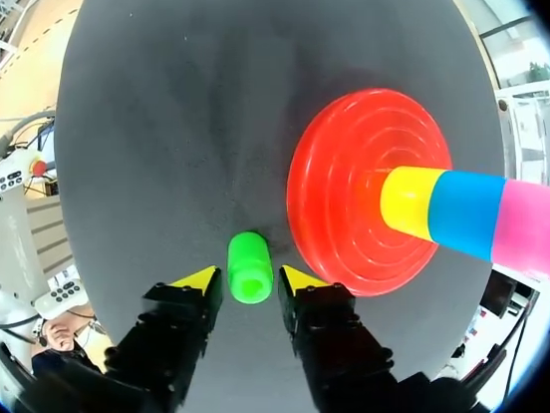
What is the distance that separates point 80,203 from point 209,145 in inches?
5.09

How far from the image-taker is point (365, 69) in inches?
5.50

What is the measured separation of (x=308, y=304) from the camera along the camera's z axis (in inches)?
2.86

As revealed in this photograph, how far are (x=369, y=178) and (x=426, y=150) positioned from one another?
6.9 cm

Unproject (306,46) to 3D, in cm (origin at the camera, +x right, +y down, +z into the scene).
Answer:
(2.8, -12.5, 12.9)

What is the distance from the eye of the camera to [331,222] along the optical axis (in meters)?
0.132

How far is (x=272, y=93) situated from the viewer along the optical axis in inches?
5.26

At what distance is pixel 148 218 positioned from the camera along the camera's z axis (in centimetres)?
13.6

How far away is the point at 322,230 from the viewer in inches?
5.23

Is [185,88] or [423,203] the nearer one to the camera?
[423,203]

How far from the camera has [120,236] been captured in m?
0.135

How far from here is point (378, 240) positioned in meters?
0.141

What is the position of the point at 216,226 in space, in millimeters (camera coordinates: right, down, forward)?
(-41, 15, 145)

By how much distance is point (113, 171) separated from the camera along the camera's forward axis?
4.90 inches

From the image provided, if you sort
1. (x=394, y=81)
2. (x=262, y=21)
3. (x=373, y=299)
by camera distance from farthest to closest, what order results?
1. (x=373, y=299)
2. (x=394, y=81)
3. (x=262, y=21)

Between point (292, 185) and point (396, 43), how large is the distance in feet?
0.619

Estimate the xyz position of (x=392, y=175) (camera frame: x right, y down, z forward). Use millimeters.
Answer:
(81, -20, 129)

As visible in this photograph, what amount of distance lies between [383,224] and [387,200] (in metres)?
0.021

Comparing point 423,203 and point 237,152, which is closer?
point 423,203

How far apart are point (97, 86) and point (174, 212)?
0.133 m

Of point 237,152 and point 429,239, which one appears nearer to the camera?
point 429,239

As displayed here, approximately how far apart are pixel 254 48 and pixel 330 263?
0.544ft

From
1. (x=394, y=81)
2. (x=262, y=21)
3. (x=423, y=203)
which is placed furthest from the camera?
(x=394, y=81)
